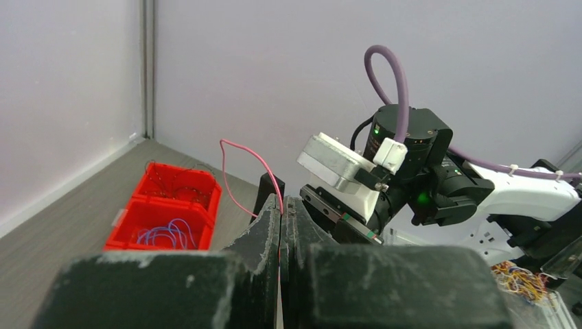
> What is the distance between the camera and the spot at 101,238? I need it in meters. Round it.
0.61 m
> Say the depth of the spot at 143,190. I need it in meters. Round it.
0.65 m
> Pick the farther one: the spot at 117,228 or the spot at 215,41.
The spot at 215,41
> Camera distance of the spot at 335,97? I need it in meters. Round it.
0.71 m
